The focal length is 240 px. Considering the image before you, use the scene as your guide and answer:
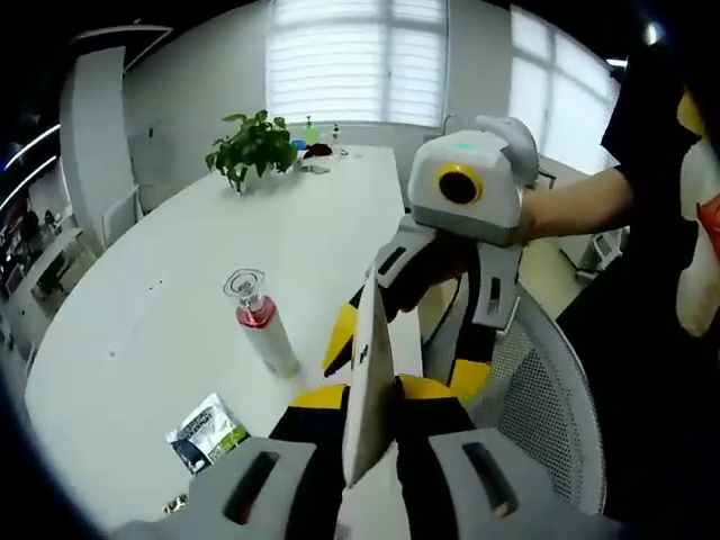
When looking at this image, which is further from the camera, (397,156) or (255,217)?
(397,156)

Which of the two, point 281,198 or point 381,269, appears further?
point 281,198

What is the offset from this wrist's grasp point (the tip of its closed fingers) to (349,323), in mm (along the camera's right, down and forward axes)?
(-8, -16, 25)

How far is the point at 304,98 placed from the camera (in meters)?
1.822

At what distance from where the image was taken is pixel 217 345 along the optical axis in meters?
0.326

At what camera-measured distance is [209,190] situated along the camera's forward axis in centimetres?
93.4

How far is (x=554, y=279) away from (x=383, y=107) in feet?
7.470

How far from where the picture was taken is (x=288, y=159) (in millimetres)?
895

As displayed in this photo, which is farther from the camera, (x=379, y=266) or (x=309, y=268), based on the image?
(x=309, y=268)

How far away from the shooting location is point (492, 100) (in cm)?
168.0

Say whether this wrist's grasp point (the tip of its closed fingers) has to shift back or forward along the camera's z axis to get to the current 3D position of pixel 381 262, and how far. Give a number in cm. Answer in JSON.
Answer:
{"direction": "forward", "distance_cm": 4.5}

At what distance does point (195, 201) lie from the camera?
834 mm

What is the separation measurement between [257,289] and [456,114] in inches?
95.70

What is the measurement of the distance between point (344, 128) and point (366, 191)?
1583 millimetres

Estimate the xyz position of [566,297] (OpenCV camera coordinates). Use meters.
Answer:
(1.747, 0.245, 1.506)

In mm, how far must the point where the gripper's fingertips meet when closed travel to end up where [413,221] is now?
110

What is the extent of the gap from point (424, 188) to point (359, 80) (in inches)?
92.02

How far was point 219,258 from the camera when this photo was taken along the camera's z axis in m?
0.512

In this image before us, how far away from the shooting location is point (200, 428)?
0.210 meters

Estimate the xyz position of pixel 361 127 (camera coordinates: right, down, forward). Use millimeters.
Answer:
(-36, -1358, 1993)

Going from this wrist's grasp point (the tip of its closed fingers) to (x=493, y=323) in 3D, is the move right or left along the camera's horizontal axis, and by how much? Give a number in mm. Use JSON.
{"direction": "right", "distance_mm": 77}

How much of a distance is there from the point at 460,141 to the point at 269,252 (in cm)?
50.5

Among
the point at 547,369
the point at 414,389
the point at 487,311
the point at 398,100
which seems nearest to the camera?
the point at 414,389

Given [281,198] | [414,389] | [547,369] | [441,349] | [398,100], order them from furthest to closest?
[398,100] > [281,198] > [441,349] > [547,369] > [414,389]

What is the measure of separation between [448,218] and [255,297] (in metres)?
0.190

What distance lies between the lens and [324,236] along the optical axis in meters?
0.592

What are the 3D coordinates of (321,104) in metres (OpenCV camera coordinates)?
(-0.427, -1.596, 1.865)
